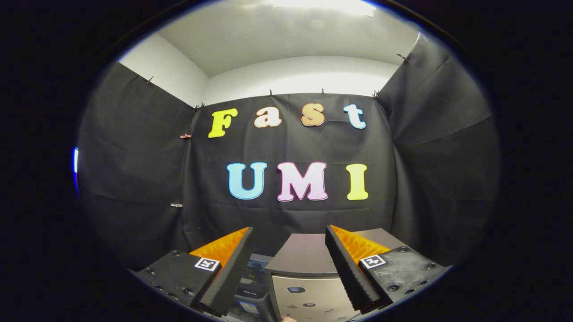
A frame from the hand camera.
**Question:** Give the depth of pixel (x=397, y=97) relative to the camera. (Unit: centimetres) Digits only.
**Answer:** 77.7

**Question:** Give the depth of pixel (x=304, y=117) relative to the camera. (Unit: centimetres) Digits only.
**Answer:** 117.0

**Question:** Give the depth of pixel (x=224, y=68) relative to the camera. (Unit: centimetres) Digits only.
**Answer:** 156.2

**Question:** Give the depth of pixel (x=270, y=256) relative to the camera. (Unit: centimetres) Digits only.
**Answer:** 57.8

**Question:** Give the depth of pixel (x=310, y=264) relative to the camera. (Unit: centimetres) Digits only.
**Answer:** 30.4

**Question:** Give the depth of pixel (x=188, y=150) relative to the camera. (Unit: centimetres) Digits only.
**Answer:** 115.2

